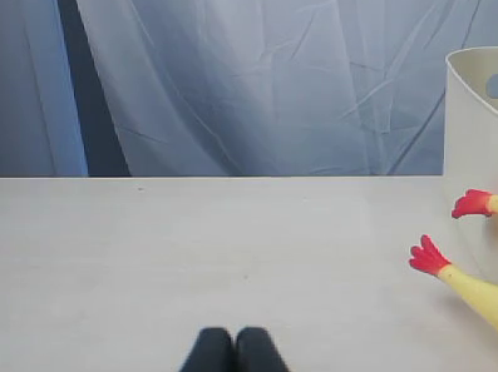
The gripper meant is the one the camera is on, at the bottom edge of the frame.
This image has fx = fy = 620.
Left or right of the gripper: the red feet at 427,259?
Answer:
Hmm, right.
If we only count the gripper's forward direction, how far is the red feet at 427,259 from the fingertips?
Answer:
Looks like 31.2 cm.
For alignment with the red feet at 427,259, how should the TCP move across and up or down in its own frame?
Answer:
You'd move 14.4 cm right and 12.6 cm down.
